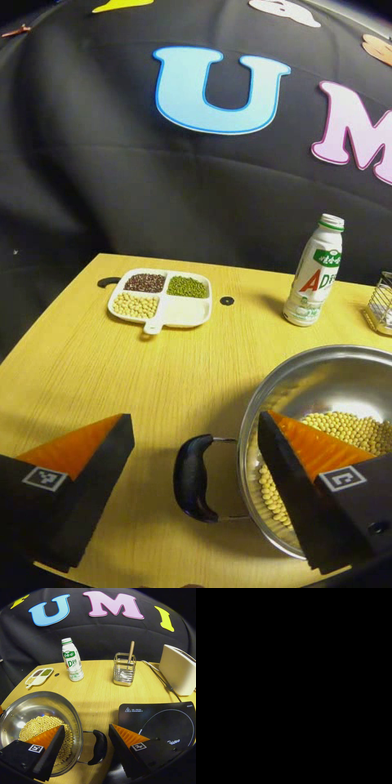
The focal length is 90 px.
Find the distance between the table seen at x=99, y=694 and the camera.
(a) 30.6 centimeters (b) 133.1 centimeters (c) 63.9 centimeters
a
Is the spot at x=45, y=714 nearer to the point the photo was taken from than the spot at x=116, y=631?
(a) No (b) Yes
b
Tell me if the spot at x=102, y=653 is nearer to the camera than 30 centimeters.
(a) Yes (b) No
b
